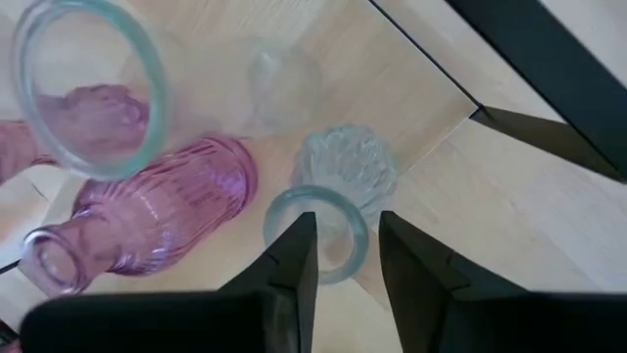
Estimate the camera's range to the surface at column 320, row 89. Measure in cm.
20.8 cm.
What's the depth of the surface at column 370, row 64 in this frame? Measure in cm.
19.7 cm.
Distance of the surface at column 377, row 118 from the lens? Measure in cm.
20.5 cm.
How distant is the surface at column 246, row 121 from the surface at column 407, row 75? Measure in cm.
11.2 cm.
